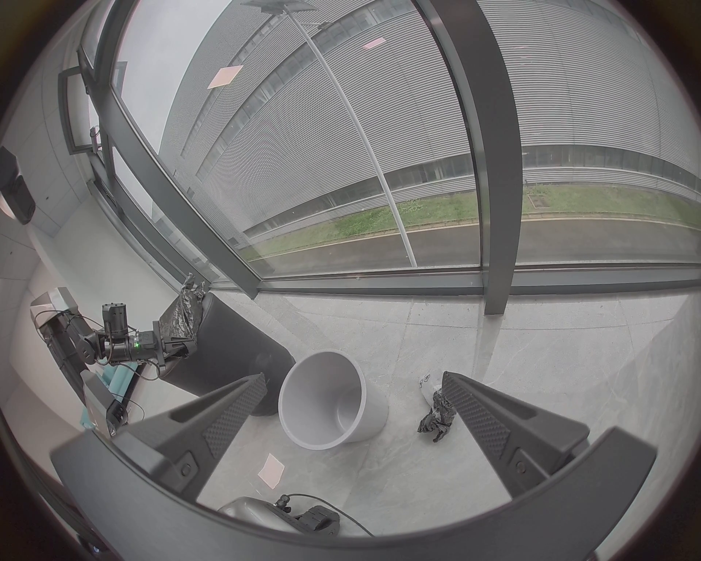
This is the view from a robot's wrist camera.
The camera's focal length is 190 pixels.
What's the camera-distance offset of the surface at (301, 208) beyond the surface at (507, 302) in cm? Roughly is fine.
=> 19
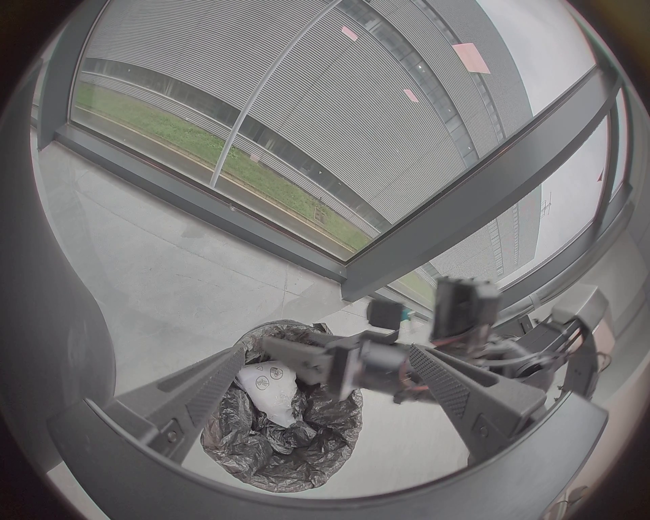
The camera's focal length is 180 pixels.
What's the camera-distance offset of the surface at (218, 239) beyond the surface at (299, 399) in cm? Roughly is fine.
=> 22
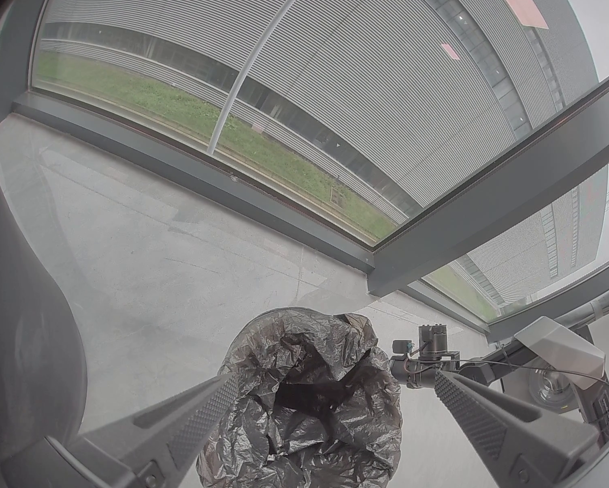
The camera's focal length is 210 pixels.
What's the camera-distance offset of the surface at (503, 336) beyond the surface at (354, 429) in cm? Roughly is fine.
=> 90
